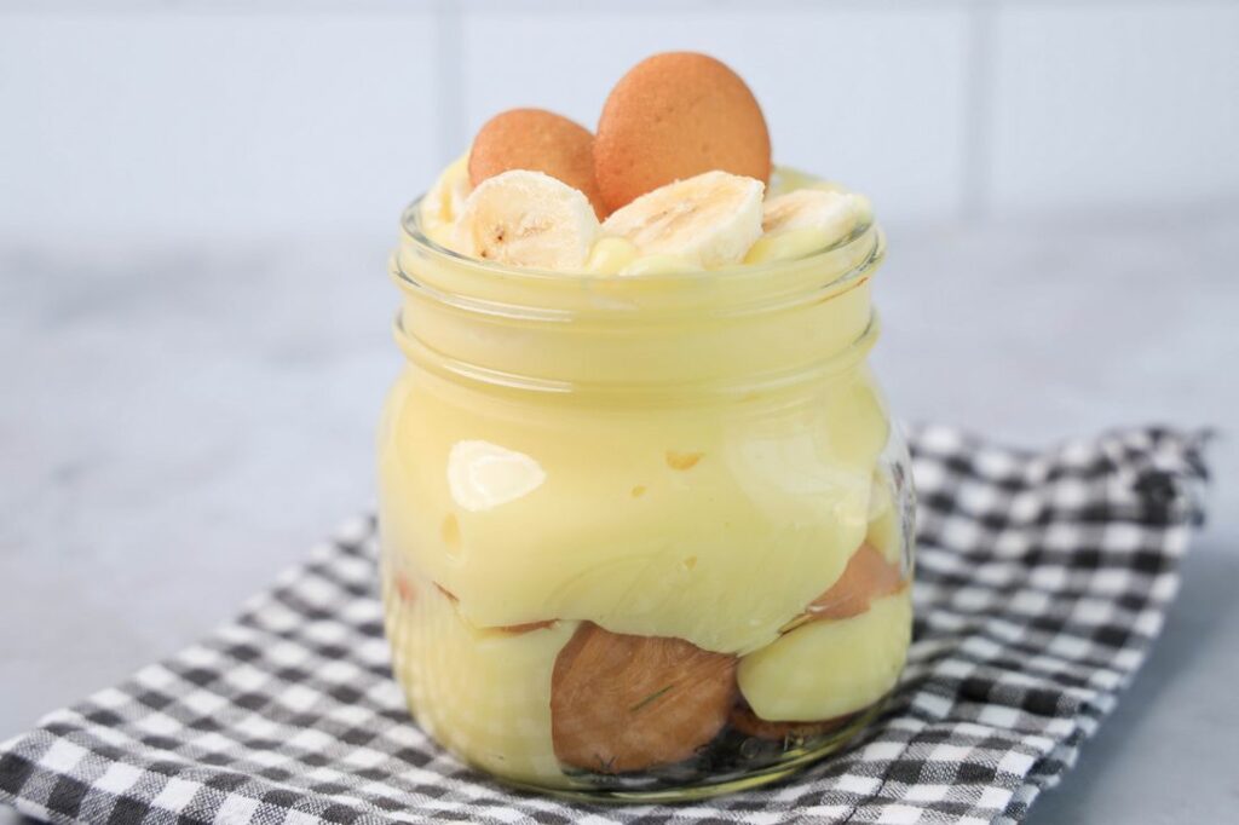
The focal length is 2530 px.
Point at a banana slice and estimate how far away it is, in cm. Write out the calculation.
Position in the image: (693, 219)
Opposite edges: (603, 229), (761, 212)
Span in pixels = √((761 − 603)² + (229 − 212)²) = 159 px
Physical span ≈ 2.9 cm
Distance from the camera = focal length × physical span ÷ span in pixels = 2530 × 2.9 ÷ 159 = 46.1 cm
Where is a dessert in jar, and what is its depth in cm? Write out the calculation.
Position in the image: (638, 450)
Opposite edges: (632, 71), (651, 796)
Span in pixels = √((651 − 632)² + (796 − 71)²) = 725 px
Physical span ≈ 13.1 cm
Distance from the camera = focal length × physical span ÷ span in pixels = 2530 × 13.1 ÷ 725 = 45.7 cm
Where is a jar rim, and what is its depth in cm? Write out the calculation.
Position in the image: (649, 286)
Opposite edges: (396, 277), (879, 263)
Span in pixels = √((879 − 396)² + (277 − 263)²) = 483 px
Physical span ≈ 8.6 cm
Distance from the camera = focal length × physical span ÷ span in pixels = 2530 × 8.6 ÷ 483 = 45.0 cm
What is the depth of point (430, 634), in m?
0.476
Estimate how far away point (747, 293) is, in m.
0.445
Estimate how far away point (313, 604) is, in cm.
55.8
